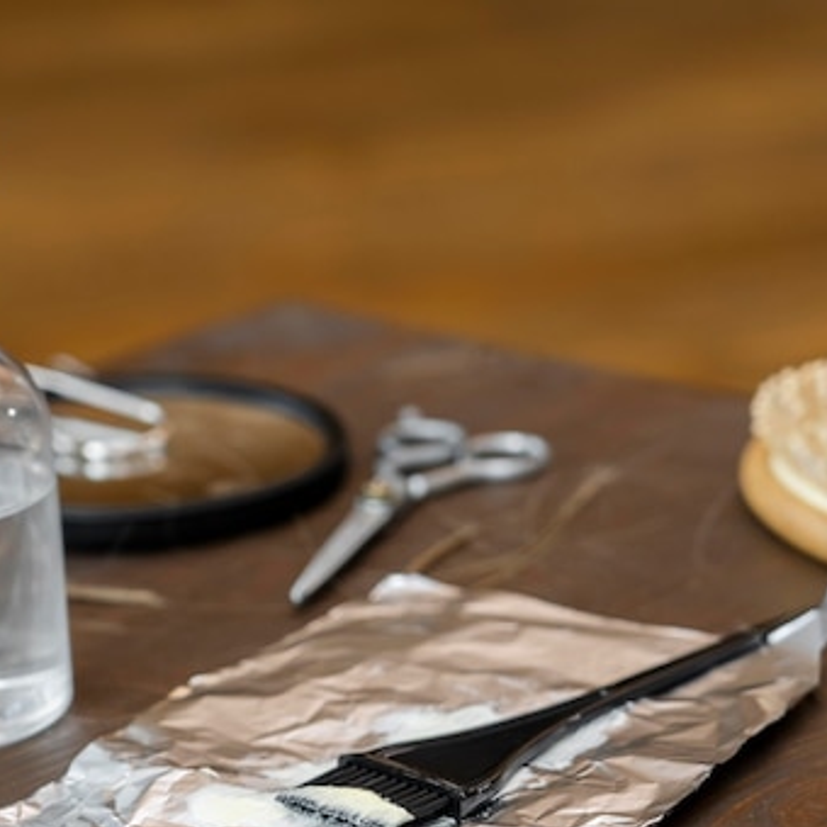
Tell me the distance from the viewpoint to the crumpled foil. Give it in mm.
The distance from the camera to the crumpled foil is 885 mm.
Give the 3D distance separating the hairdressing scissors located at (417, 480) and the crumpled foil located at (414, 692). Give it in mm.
distance from the hairdressing scissors located at (417, 480) to the crumpled foil located at (414, 692) is roughly 159 mm
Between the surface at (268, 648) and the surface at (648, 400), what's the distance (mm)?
The vector from the surface at (268, 648) to the surface at (648, 400) has a length of 246 mm.
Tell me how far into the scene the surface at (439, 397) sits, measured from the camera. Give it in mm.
The surface at (439, 397) lies at roughly 1127 mm from the camera.
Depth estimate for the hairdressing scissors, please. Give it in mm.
The distance from the camera to the hairdressing scissors is 1034 mm.
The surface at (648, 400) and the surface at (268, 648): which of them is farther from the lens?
Depth comparison of the surface at (648, 400) and the surface at (268, 648): the farther is the surface at (648, 400).
